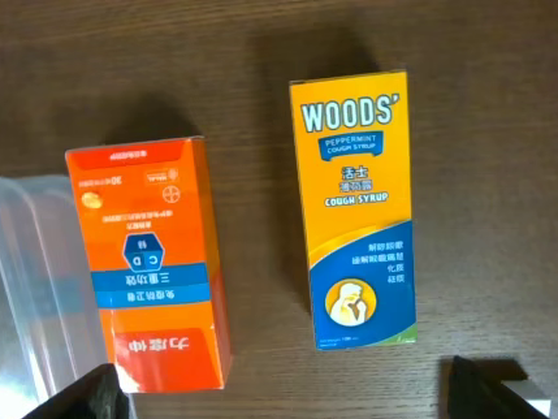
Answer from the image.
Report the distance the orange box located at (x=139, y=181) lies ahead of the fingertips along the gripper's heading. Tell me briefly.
0.138 m ahead.
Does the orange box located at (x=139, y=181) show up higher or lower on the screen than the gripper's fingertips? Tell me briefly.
The orange box located at (x=139, y=181) is higher in the photo.
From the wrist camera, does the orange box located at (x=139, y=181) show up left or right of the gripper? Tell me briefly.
Should be left.
